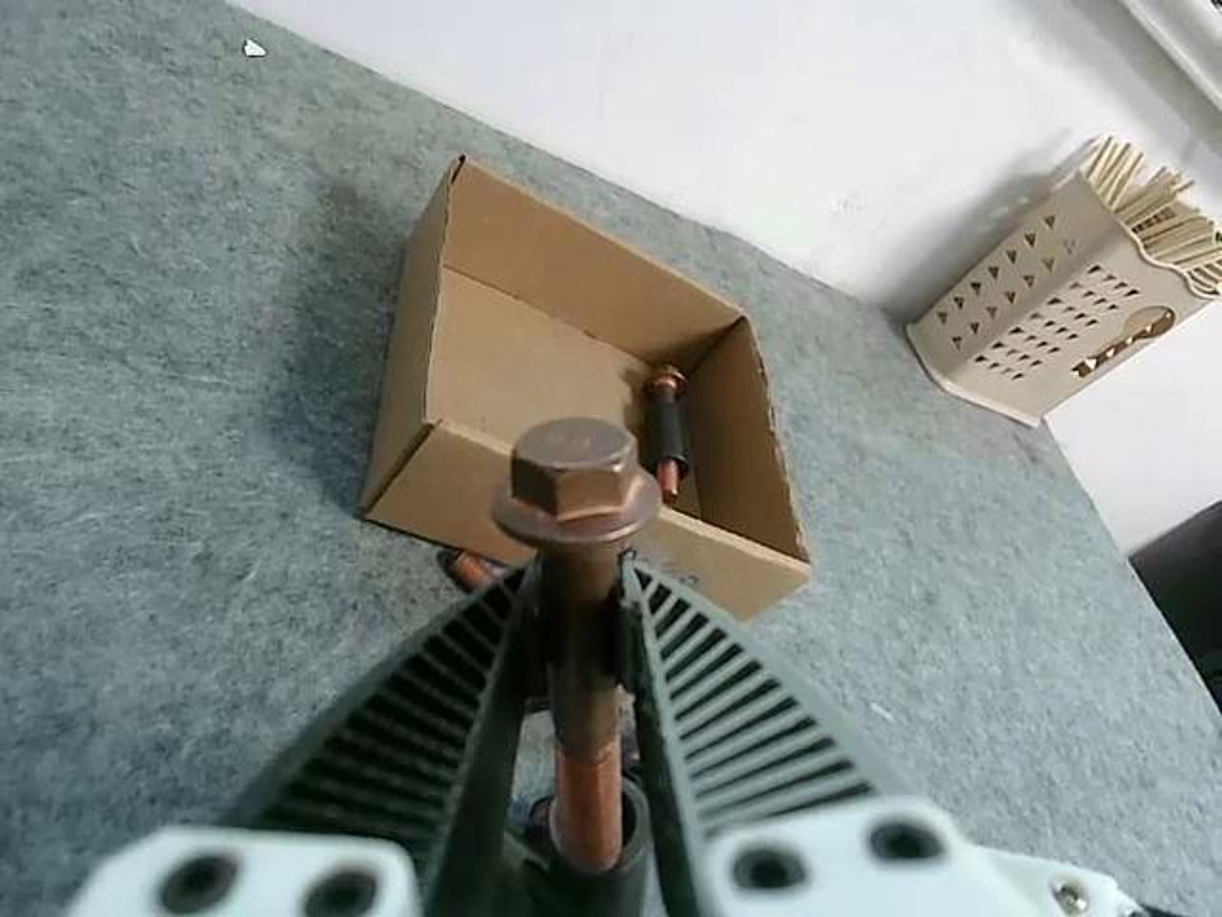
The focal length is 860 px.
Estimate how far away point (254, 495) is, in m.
0.26
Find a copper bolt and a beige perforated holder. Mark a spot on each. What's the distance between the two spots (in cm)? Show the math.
Copper bolt: pixel (577, 575), depth ≈ 11.7 cm
Beige perforated holder: pixel (1070, 287), depth ≈ 57.4 cm
Difference across the image ≈ 33.5 cm
Depth difference = 57.4 - 11.7 = 45.7 cm
Distance = sqrt(difference across the image^2 + depth difference^2) = sqrt(33.5^2 + 45.7^2) = 56.7 cm
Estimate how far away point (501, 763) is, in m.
0.10
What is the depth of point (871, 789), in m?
0.09
